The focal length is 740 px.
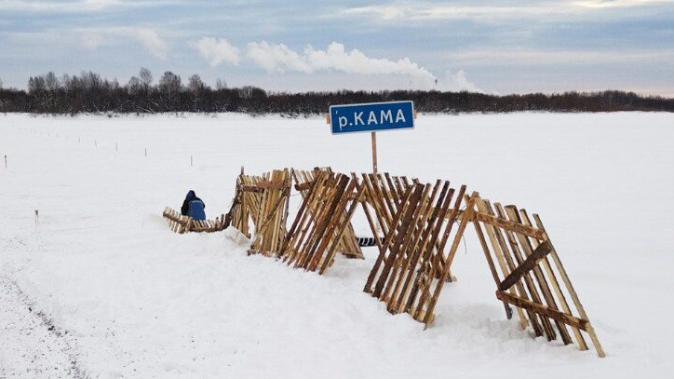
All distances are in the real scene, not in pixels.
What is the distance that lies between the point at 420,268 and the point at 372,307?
80 cm

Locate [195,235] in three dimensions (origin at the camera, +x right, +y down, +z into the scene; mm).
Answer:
(-2946, 953, 15391)

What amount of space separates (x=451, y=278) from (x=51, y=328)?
554cm

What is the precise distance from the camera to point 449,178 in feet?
88.9

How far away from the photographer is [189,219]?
54.2 feet

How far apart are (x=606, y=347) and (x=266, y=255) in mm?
6350

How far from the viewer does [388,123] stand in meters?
11.4

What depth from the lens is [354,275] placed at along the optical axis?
11.1 metres

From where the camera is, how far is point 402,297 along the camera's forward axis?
9428mm

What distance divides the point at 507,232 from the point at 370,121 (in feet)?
11.3

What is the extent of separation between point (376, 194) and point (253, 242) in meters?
3.63

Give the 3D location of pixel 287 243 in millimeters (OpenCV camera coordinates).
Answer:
(-827, 898, 12276)

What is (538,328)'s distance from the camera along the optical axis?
329 inches

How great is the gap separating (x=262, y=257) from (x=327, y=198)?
1975mm

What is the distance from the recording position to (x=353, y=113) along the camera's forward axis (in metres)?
11.4

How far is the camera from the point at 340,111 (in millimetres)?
11579

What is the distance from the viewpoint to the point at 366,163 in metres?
34.9

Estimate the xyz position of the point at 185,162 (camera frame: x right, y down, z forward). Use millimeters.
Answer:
(-7764, -1376, 38066)
